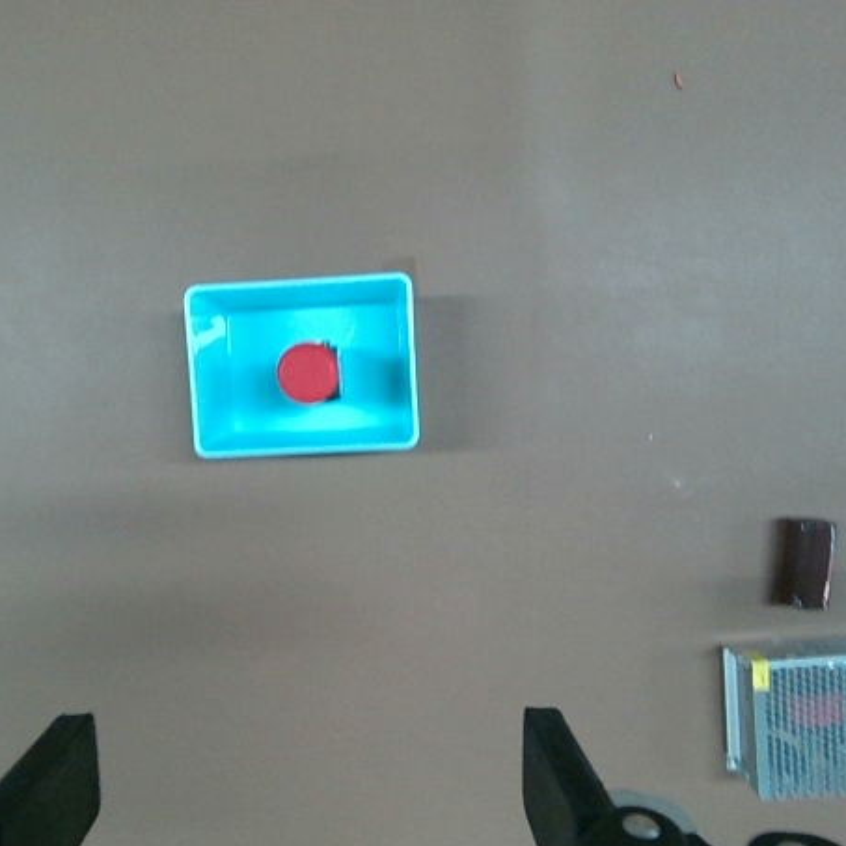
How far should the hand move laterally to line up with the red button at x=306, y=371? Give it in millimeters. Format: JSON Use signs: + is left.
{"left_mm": 23}
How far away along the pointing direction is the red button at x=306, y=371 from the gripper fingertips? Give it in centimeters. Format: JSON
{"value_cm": 29.1}
